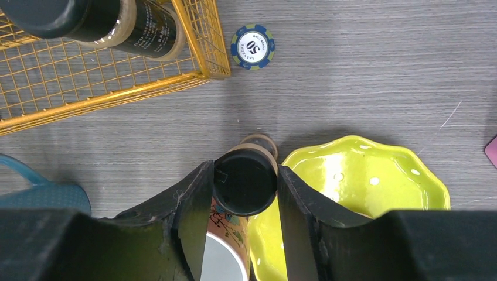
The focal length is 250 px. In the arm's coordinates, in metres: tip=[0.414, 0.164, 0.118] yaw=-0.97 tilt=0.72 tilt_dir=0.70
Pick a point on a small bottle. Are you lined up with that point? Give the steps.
Small bottle: at (244, 190)
Going straight down, the gripper lands at: (244, 169)
Error right in the image ≈ 0.000 m
Error up in the image ≈ -0.012 m
Image right, in the arm's axes = (cos(yaw), sin(yaw)) = (cos(-0.97), sin(-0.97)) = (0.565, -0.825)
Image up, in the arm's axes = (-sin(yaw), cos(yaw)) = (0.825, 0.565)
Move = error right × image right + error up × image up = 0.000 × (0.565, -0.825) + (-0.012) × (0.825, 0.565) = (-0.010, -0.007) m
Goal = tip + move = (0.414, 0.164) + (-0.010, -0.007) = (0.404, 0.157) m
Distance to move = √((-0.010)² + (-0.007)²) = 0.012 m
Lined up (within 0.02 m)? 0.012 < 0.02, so yes
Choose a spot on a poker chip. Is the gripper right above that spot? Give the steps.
Poker chip: at (252, 47)
Going straight down, the gripper lands at: (244, 169)
Error right in the image ≈ -0.003 m
Error up in the image ≈ 0.088 m
Image right, in the arm's axes = (cos(yaw), sin(yaw)) = (cos(-0.97), sin(-0.97)) = (0.565, -0.825)
Image up, in the arm's axes = (-sin(yaw), cos(yaw)) = (0.825, 0.565)
Move = error right × image right + error up × image up = -0.003 × (0.565, -0.825) + 0.088 × (0.825, 0.565) = (0.071, 0.052) m
Goal = tip + move = (0.414, 0.164) + (0.071, 0.052) = (0.485, 0.216) m
Distance to move = √(0.071² + 0.052²) = 0.088 m
Lined up (within 0.02 m)? 0.088 ≥ 0.02, so no
